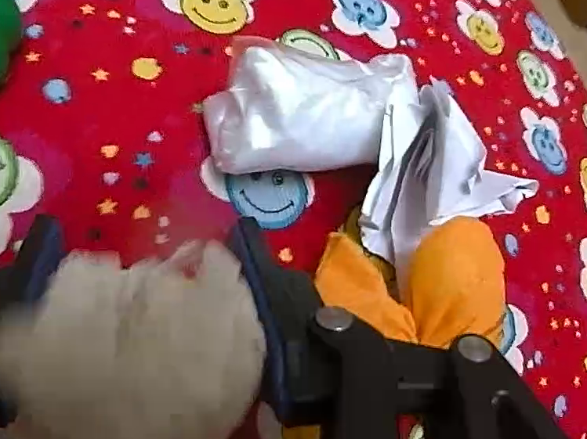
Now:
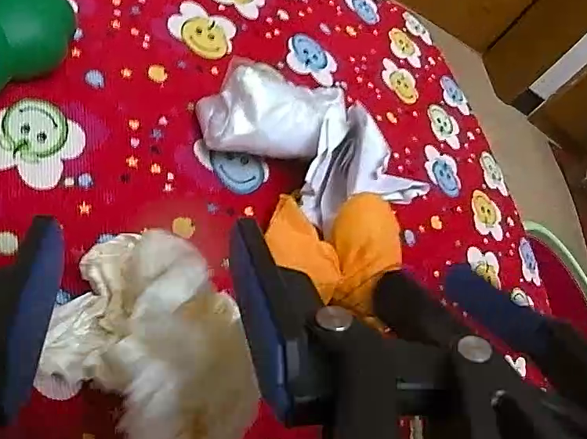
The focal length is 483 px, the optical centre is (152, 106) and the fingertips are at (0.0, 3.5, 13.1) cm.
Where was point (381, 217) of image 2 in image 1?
[476, 258]
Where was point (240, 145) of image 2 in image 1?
[266, 162]
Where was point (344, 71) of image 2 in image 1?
[409, 24]
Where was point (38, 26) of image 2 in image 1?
out of view
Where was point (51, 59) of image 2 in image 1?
out of view
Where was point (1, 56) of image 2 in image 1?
out of view
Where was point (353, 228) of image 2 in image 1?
[437, 280]
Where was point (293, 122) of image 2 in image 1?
[339, 119]
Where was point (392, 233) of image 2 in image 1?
[491, 275]
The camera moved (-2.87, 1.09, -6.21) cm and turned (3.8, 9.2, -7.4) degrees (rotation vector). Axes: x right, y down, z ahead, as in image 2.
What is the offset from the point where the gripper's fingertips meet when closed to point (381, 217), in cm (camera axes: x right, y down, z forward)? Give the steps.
Same point in image 1: (476, 258)
Lens distortion: too large to triangulate
Depth by eye: about 16.4 cm
Right of the camera: about 8.6 cm
Down from the camera: about 4.2 cm
From the fingertips = (right, down, depth) - fingertips = (8.6, 4.2, 16.4) - (0.0, 3.5, 13.1) = (8.6, 0.7, 3.3) cm
Would the fingertips close on that exact spot? no
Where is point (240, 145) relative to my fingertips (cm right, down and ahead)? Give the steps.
Same point in image 1: (266, 162)
Lens distortion: small
With the camera's turn undone = (266, 162) rotated by (-3.8, -9.2, 7.4) degrees = (177, 202)
Disparity in x = 177 - 240 = -63 px
Pixels from centre = 177 - 152 = 25 px
Depth = (focal length * move right - pixels from centre * move ahead) / disparity = (483 * (-2.87) - 25 * (-6.21)) / (-63) = (-1386.21 - (-155.25)) / (-63) = -1230.96 / (-63) = 19.5 cm
Right of the camera = (x - centre x) * depth / focal length = (240 - 152) * 19.5 / 483 = 3.6 cm
Down from the camera = (y - centre y) * depth / focal length = (145 - 106) * 19.5 / 483 = 1.6 cm
From the fingertips = (right, down, depth) - fingertips = (3.6, 1.6, 19.5) - (0.0, 3.5, 13.1) = (3.6, -1.9, 6.4) cm
Would the fingertips close on that exact spot? no
